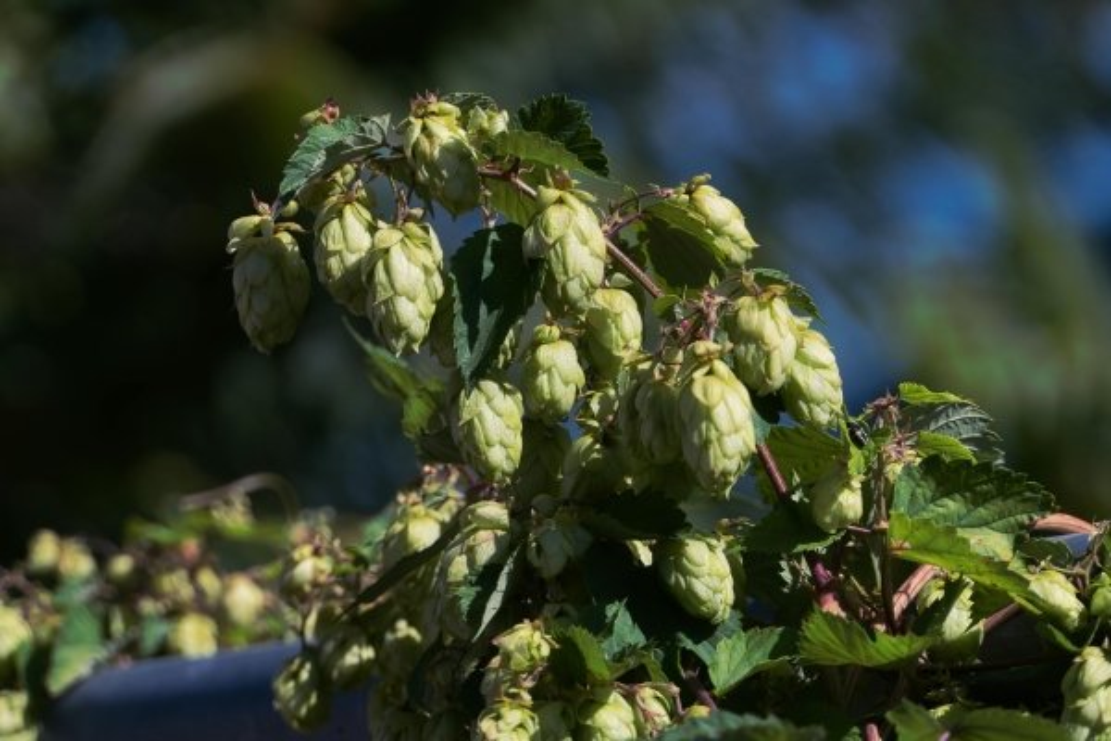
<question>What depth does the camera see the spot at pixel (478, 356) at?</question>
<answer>0.818 metres</answer>
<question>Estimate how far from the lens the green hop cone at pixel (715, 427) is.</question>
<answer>0.759 metres</answer>
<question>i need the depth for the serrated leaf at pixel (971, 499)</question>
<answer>0.811 metres</answer>
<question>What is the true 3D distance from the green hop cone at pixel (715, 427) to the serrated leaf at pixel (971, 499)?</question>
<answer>0.093 metres</answer>
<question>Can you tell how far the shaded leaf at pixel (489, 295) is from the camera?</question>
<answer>0.824 metres</answer>
